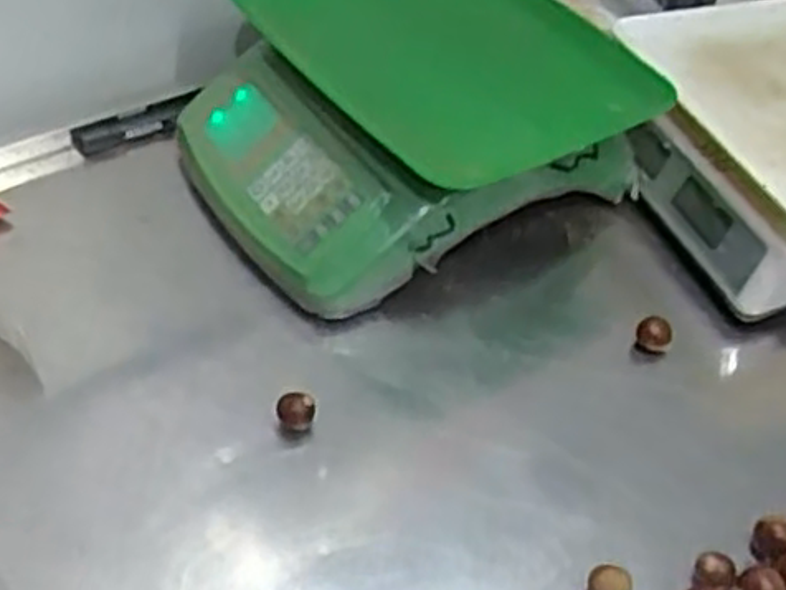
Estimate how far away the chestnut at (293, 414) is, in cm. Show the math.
Opposite edges: (296, 391), (296, 431)
Physical size ~ 2.5 cm
Apparent size = 431 - 391 = 40 px
Focal length ~ 1070 px
Distance = focal length * physical size / apparent size = 1070 * 2.5 / 40 = 66.9 cm
